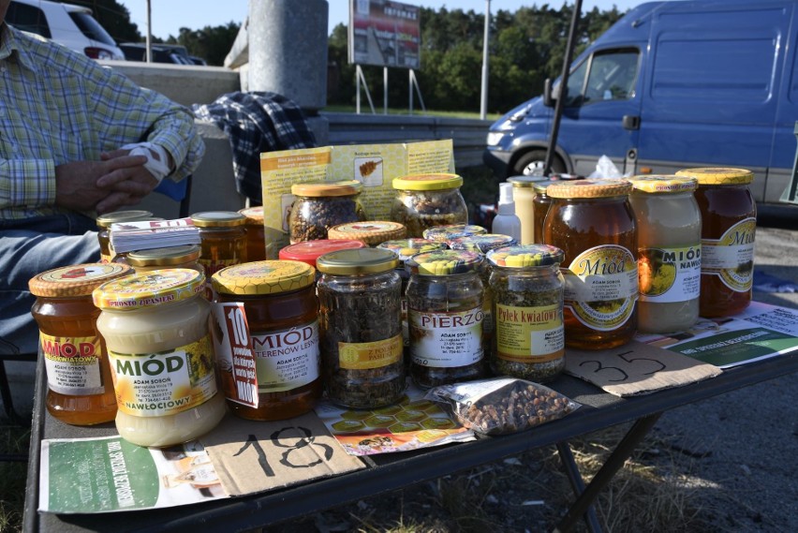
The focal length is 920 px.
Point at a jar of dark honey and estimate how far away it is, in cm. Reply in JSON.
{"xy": [596, 260], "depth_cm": 80.0}
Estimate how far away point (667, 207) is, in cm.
85.7
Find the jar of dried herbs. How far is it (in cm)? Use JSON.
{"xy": [361, 327], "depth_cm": 71.8}
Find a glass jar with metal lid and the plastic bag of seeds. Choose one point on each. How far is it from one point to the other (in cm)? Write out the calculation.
Glass jar with metal lid: at (161, 355), depth ≈ 66.4 cm
Plastic bag of seeds: at (501, 404), depth ≈ 70.1 cm
Offset in the image plane ≈ 25.4 cm
Depth offset = 70.1 - 66.4 = 3.7 cm
Distance = sqrt(offset in the image plane^2 + depth offset^2) = sqrt(25.4^2 + 3.7^2) = 25.7 cm
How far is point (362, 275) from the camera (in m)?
0.71
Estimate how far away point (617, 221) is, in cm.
81.1
